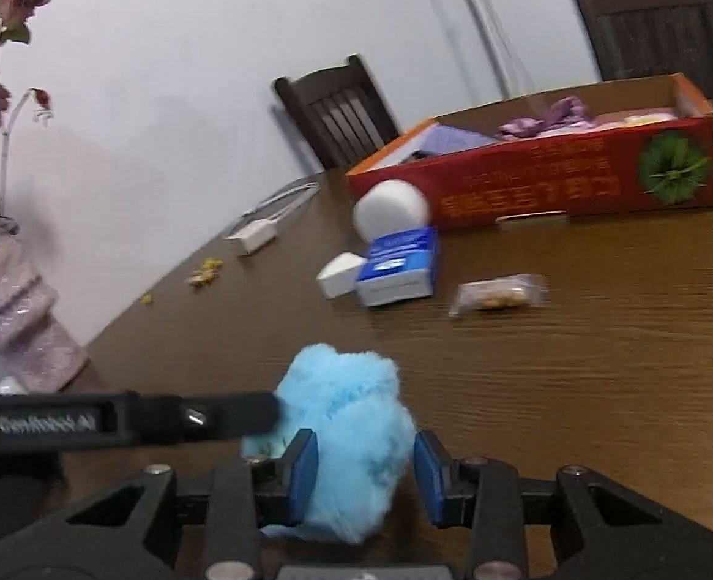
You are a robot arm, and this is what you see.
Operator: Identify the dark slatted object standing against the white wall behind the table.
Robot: It is a wooden chair.
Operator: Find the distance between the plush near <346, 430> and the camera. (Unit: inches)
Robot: 5.7 inches
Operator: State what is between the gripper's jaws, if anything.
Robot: A fluffy light blue object
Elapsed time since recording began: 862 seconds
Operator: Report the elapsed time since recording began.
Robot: The elapsed time is 862 seconds.
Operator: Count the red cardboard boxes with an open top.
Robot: Just one
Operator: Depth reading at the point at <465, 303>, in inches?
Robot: 11.0 inches
